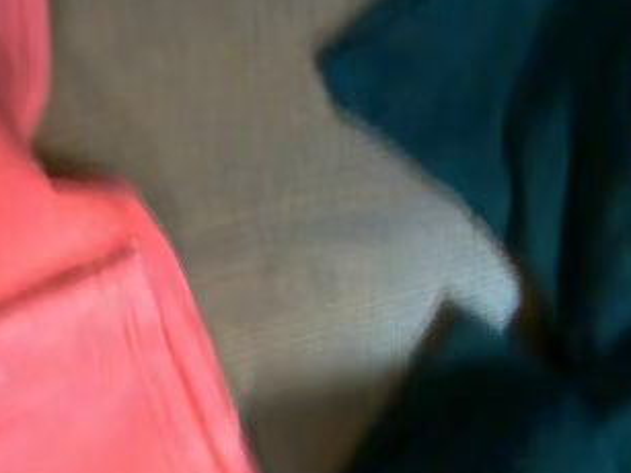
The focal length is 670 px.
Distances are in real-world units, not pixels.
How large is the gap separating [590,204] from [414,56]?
76 mm

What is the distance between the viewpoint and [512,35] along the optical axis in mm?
242

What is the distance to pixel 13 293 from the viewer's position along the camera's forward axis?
22.6cm

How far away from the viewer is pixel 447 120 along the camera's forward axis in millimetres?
242

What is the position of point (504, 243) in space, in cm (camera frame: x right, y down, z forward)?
(6.6, 0.3, 25.2)

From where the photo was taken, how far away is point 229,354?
9.74 inches

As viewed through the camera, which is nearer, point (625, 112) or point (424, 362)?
point (625, 112)

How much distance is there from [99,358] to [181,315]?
0.035 metres

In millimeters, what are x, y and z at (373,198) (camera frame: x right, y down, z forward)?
(20, -14, 250)

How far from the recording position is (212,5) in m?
0.235

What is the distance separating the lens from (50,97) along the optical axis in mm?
230

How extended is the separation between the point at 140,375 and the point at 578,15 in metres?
0.196

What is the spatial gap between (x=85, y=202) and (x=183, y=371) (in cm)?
7.2

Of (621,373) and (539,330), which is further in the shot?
(539,330)

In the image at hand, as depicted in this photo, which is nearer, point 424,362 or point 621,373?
point 621,373

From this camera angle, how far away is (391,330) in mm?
255

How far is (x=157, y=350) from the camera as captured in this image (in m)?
0.242

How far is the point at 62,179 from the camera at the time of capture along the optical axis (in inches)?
9.12

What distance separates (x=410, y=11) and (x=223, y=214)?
9.6 centimetres

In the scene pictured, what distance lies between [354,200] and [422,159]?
28mm

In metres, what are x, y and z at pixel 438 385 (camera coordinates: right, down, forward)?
(0.044, 0.055, 0.252)
